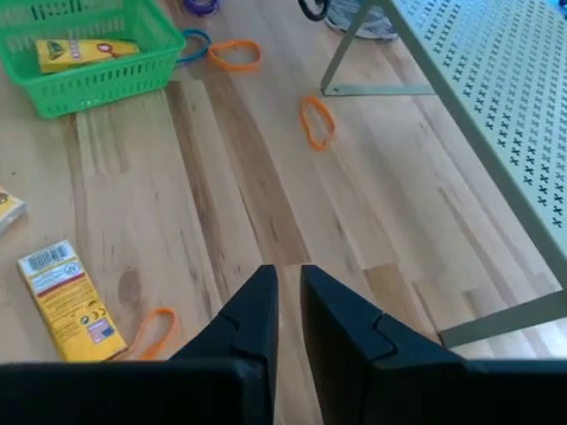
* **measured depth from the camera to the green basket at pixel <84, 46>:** 14.6 in
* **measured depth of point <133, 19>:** 15.7 in
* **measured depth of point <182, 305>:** 11.5 in
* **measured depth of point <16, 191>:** 11.7 in
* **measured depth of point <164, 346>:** 10.8 in
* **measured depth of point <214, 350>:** 2.3 in
